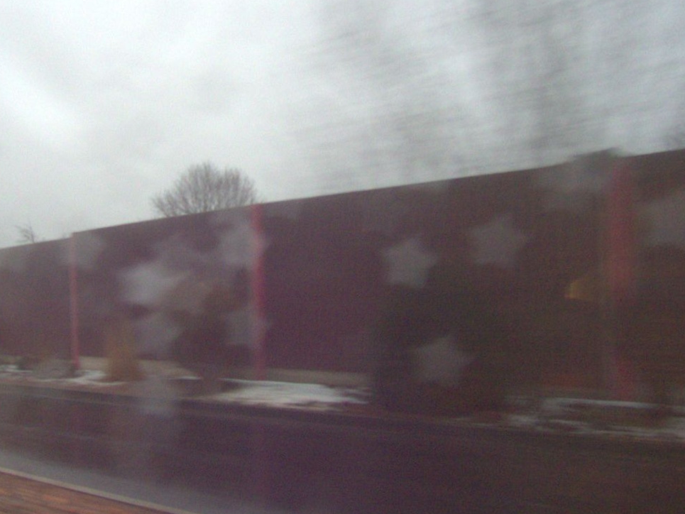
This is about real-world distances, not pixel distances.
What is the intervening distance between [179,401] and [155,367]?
166 inches

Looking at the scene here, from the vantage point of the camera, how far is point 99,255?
626 inches

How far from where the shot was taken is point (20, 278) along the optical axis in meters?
18.1

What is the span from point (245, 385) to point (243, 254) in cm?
247

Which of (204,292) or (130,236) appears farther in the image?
(130,236)

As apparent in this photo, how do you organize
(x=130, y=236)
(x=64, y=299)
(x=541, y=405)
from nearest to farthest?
(x=541, y=405)
(x=130, y=236)
(x=64, y=299)

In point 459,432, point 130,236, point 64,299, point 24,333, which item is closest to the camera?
point 459,432

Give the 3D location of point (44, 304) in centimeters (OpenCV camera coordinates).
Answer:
(-770, 114, 1736)

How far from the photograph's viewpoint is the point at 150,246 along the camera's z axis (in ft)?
48.7

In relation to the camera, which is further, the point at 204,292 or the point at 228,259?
the point at 228,259

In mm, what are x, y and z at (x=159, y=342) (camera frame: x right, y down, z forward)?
(-3168, 1437, 11968)

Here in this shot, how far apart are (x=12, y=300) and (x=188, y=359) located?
364 inches

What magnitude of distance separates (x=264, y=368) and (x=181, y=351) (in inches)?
68.4

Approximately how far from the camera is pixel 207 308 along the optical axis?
466 inches

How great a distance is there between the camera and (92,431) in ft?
51.9

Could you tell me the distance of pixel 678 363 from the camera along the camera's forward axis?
1.97 m

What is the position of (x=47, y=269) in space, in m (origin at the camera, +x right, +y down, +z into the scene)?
(-7.54, 0.26, 17.25)

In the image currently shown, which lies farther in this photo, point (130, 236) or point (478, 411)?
point (130, 236)

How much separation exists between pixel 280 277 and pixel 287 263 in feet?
0.94

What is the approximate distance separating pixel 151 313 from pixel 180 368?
1.09 metres

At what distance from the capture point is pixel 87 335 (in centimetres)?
1615

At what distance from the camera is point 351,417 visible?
30.5 feet

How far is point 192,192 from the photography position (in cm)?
6049
